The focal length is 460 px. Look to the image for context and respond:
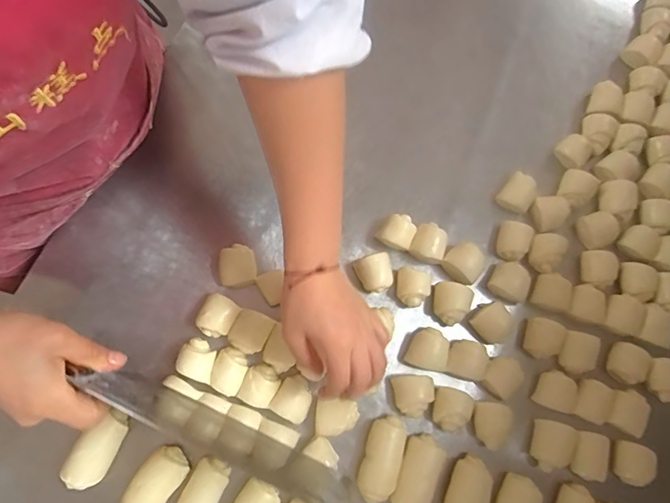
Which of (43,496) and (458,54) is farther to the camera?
(458,54)

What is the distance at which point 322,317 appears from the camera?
386mm

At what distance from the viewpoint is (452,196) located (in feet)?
1.763

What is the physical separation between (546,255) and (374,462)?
0.286 meters

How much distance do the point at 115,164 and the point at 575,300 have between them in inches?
19.21

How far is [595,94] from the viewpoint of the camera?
22.35 inches

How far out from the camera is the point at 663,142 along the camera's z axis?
54.3cm

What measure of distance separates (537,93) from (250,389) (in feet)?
1.621

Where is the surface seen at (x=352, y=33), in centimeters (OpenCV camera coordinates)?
(1.1, -14.0, 29.5)

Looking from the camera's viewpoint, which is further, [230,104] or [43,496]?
[230,104]

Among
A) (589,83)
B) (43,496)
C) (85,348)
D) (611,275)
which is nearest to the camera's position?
(85,348)

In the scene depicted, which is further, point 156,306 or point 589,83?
point 589,83

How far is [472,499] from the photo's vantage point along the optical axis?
1.450 feet

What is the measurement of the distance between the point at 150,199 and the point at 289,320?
0.251m

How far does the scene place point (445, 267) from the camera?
0.507 metres

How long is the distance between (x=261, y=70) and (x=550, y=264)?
376 mm

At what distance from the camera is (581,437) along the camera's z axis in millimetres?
465

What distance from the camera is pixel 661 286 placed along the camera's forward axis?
50.4 cm

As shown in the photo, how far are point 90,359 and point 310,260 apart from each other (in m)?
0.186

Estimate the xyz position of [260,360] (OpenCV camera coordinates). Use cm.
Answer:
(-7.9, 11.4, 48.0)

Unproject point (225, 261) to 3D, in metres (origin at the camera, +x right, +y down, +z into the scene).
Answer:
(-0.118, 0.011, 0.490)

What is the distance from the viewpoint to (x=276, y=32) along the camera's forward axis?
268 millimetres

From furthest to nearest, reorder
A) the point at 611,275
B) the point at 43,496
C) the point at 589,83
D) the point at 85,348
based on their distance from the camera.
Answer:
the point at 589,83 > the point at 611,275 > the point at 43,496 > the point at 85,348
